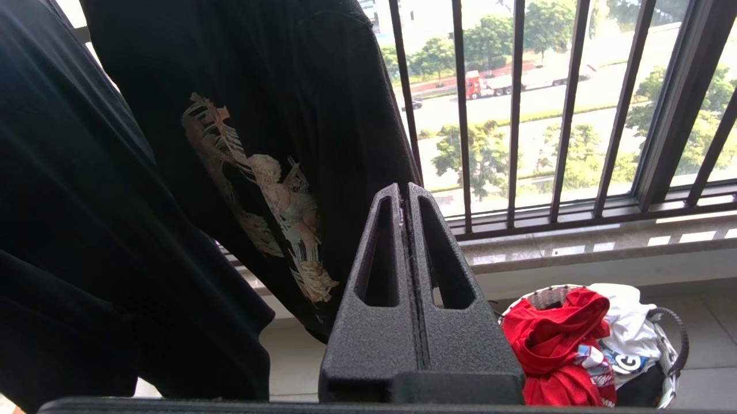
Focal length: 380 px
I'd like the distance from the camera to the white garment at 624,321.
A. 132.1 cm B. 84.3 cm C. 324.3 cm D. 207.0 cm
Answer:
B
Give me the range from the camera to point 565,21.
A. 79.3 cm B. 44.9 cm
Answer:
A
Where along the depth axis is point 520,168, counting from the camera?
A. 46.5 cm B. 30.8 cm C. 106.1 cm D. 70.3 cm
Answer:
C
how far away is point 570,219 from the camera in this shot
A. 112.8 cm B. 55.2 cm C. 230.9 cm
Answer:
A
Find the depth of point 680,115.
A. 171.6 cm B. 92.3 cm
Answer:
B
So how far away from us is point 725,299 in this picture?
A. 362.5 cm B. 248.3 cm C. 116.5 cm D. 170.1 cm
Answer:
C
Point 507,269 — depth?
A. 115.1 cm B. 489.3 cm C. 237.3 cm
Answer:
A
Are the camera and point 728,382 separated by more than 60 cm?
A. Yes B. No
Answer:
A
